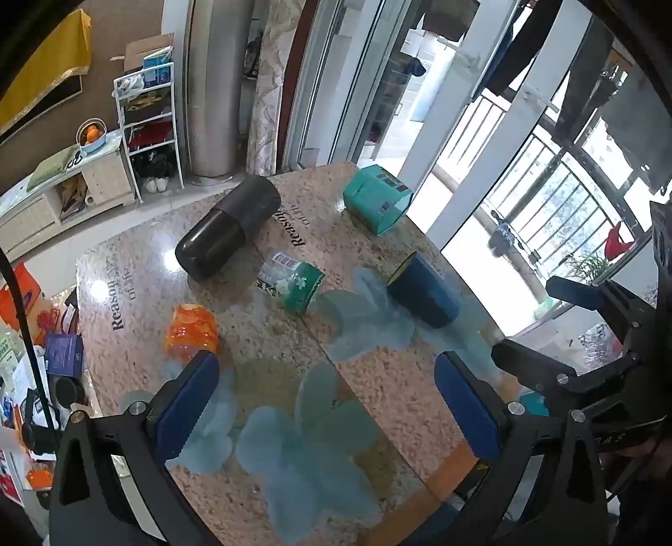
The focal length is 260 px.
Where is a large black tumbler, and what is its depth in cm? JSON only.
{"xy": [229, 233], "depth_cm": 32.8}
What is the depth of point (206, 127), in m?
1.17
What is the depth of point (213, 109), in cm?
109.9
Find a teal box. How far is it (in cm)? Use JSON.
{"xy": [375, 201], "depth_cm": 41.5}
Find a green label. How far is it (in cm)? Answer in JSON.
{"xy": [291, 283], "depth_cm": 31.3}
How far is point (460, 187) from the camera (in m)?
0.70
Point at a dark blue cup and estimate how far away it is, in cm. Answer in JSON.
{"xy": [424, 291], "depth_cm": 36.6}
